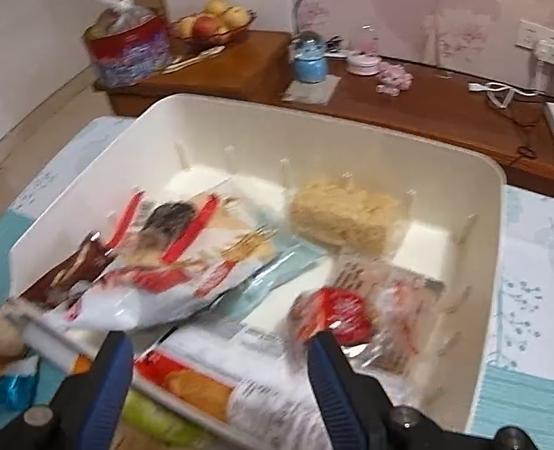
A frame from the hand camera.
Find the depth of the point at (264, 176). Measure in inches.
Roughly 15.0 inches.

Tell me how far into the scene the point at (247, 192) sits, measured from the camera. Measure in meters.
Around 0.378 meters.

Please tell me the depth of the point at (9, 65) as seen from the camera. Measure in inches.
Close to 62.9 inches.

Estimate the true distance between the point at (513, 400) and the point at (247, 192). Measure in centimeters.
Roughly 29.7 centimeters.

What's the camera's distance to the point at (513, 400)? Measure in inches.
About 9.0 inches.

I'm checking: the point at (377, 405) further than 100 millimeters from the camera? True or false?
false

